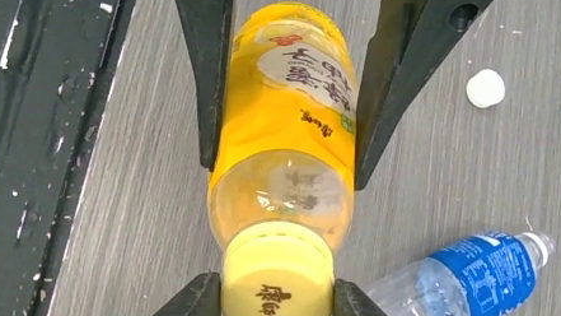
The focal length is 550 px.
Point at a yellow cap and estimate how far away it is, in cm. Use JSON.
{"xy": [279, 258], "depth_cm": 13.8}
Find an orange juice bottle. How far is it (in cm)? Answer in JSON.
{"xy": [283, 193], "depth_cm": 16.6}
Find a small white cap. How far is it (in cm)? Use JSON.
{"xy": [485, 88], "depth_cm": 48.4}
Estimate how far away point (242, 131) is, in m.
0.184
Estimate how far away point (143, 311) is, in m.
0.375
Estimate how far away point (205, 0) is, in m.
0.158
